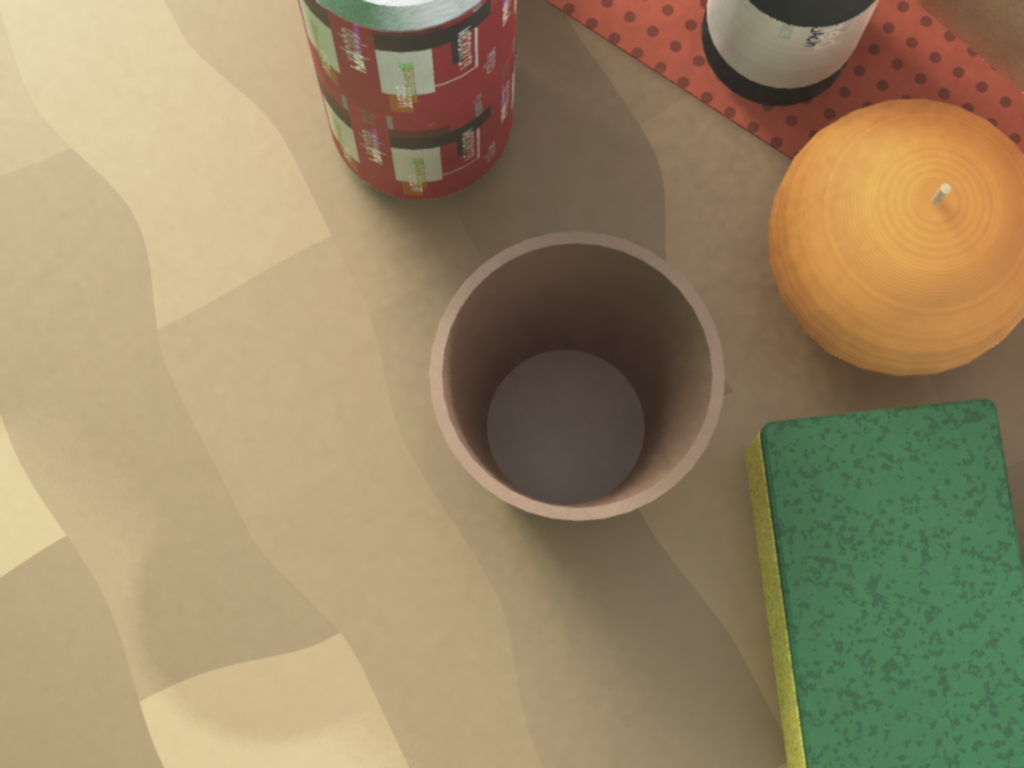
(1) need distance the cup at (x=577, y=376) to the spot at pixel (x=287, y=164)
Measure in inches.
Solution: Roughly 4.1 inches in a straight line.
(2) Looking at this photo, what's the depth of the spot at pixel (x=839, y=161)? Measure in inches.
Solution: Depth: 19.0 inches.
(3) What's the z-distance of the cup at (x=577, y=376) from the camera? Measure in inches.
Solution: About 20.8 inches.
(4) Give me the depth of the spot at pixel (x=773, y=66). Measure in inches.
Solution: I'd say 20.4 inches.
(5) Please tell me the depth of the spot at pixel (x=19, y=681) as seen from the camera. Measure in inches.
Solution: 20.3 inches or so.
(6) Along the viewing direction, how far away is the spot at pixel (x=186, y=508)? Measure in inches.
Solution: The depth is 20.6 inches.
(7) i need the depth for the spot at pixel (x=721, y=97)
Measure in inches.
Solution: Its depth is about 21.6 inches.
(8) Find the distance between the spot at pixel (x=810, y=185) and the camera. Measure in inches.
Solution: 19.2 inches.
